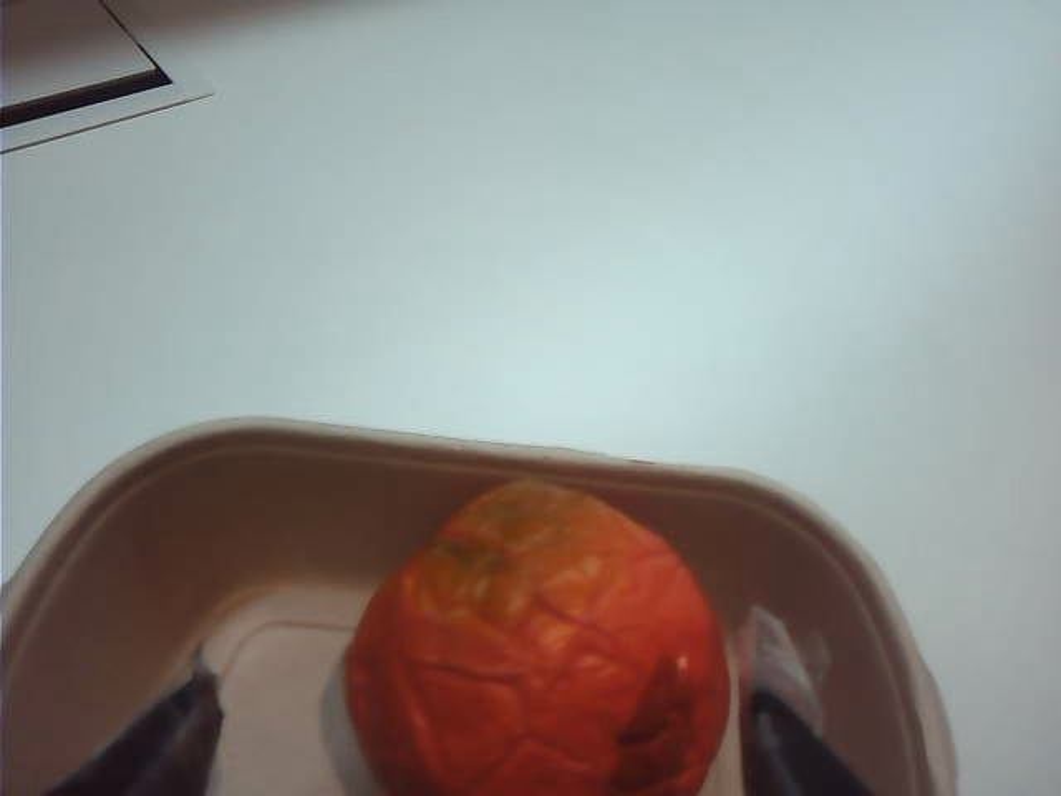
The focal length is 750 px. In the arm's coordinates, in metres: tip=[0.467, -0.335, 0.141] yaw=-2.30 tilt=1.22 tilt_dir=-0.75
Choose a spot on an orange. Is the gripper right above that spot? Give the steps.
Orange: pixel (542, 650)
Going straight down, the gripper lands at: (468, 773)
Offset right in the picture ≈ 0.011 m
Offset up in the picture ≈ 0.016 m
Picture right, in the arm's axes = (cos(yaw), sin(yaw)) = (cos(-2.30), sin(-2.30)) = (-0.666, -0.746)
Picture up, in the arm's axes = (-sin(yaw), cos(yaw)) = (0.746, -0.666)
Move = offset right · picture right + offset up · picture up = 0.011 · (-0.666, -0.746) + 0.016 · (0.746, -0.666) = (0.005, -0.019) m
Target = tip + move = (0.467, -0.335) + (0.005, -0.019) = (0.472, -0.354) m
Length of the move = √(0.005² + (-0.019)²) = 0.01965 m
Lined up (within 0.02 m)? 0.01965 < 0.02, so yes
